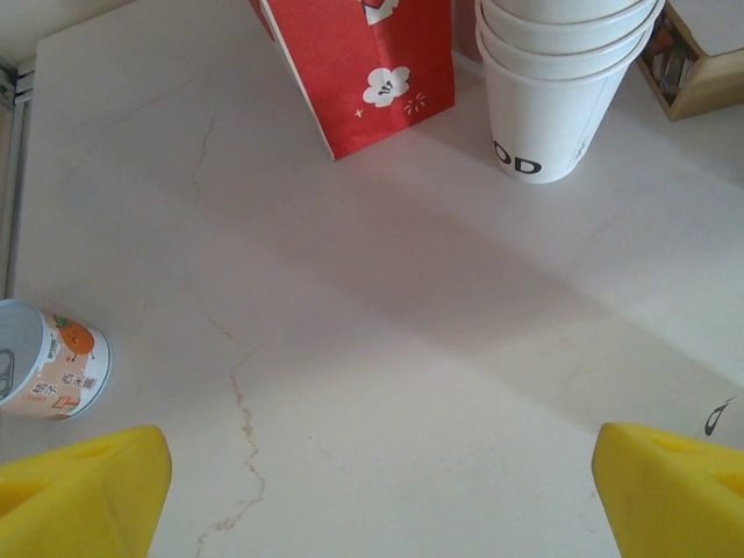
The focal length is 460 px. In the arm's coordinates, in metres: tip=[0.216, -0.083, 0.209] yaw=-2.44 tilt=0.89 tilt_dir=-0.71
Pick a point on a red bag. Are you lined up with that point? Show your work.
Red bag: pixel (370, 61)
Where the gripper would land if it went straight down: (443, 472)
Offset right in the image ≈ -0.025 m
Offset up in the image ≈ 0.245 m
Image right, in the arm's axes = (cos(yaw), sin(yaw)) = (cos(-2.44), sin(-2.44)) = (-0.764, -0.645)
Image up, in the arm's axes = (-sin(yaw), cos(yaw)) = (0.645, -0.764)
Move = offset right × image right + offset up × image up = -0.025 × (-0.764, -0.645) + 0.245 × (0.645, -0.764) = (0.177, -0.171) m
New position = tip + move = (0.216, -0.083) + (0.177, -0.171) = (0.393, -0.254) m
Distance to move = √(0.177² + (-0.171)²) = 0.246 m
Lined up (within 0.02 m)? 0.246 ≥ 0.02, so no
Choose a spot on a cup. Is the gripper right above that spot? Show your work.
Cup: pixel (528, 35)
Where the gripper would land if it went straight down: (443, 472)
Offset right in the image ≈ 0.060 m
Offset up in the image ≈ 0.180 m
Image right, in the arm's axes = (cos(yaw), sin(yaw)) = (cos(-2.44), sin(-2.44)) = (-0.764, -0.645)
Image up, in the arm's axes = (-sin(yaw), cos(yaw)) = (0.645, -0.764)
Move = offset right × image right + offset up × image up = 0.060 × (-0.764, -0.645) + 0.180 × (0.645, -0.764) = (0.070, -0.176) m
New position = tip + move = (0.216, -0.083) + (0.070, -0.176) = (0.286, -0.259) m
Distance to move = √(0.070² + (-0.176)²) = 0.189 m
Lined up (within 0.02 m)? 0.189 ≥ 0.02, so no
